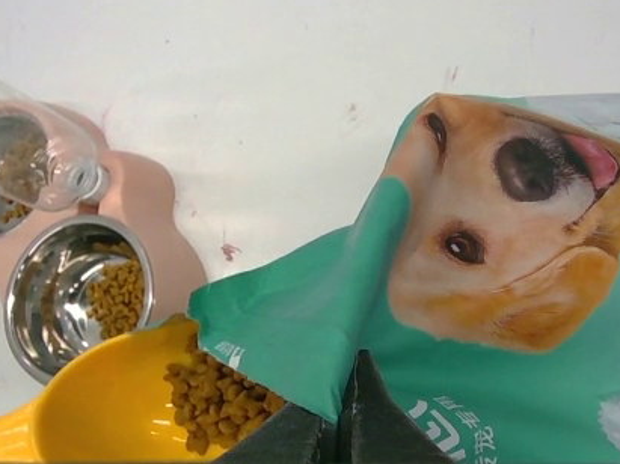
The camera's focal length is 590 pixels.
<question>camera to the point at (350, 210) distance pls
(in inches)</question>
<answer>18.3</answer>
<question>Roughly how much farther back than the point at (441, 204) is the point at (322, 113) (inches)?</question>
<answer>12.5</answer>
<question>If I drew a straight line from the point at (477, 122) to the point at (121, 384), how long would it be (inches)?</question>
<answer>5.9</answer>
<question>Give the 3D distance separating the point at (350, 210) and the point at (216, 196). (in inches)</question>
<answer>4.7</answer>
<question>For this image, determine the depth of the point at (216, 196). (in inches)</question>
<answer>20.1</answer>
